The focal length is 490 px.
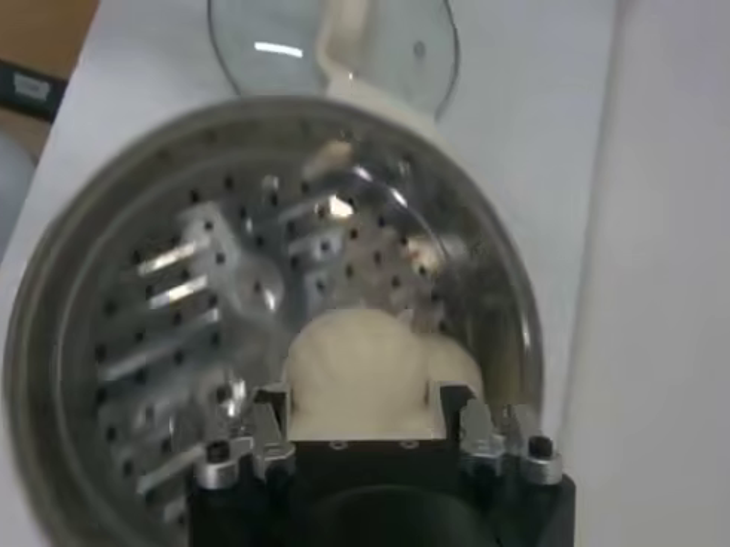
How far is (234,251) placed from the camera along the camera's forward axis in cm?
32.6

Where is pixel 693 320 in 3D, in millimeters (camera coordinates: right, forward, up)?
(317, 485, -45)

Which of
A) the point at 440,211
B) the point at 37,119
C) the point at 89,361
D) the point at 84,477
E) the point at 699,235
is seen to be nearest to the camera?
the point at 84,477

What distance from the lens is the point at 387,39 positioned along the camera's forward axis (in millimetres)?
569

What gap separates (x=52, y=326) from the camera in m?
0.257

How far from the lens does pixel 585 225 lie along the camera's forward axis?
62.2 centimetres

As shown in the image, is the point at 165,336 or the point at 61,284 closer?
the point at 61,284

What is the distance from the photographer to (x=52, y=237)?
0.785ft

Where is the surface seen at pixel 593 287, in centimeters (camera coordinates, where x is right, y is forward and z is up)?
(27.7, 60.7, -1.7)

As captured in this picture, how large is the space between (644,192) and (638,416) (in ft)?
0.852

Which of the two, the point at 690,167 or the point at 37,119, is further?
the point at 37,119

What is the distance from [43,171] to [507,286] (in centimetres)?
41.2

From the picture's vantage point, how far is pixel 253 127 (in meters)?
0.287

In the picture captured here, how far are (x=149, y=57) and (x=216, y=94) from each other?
0.237 ft

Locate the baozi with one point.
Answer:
[359,364]

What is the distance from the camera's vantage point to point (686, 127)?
565 millimetres

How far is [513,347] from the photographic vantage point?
1.062 ft

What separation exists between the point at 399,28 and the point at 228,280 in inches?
15.99
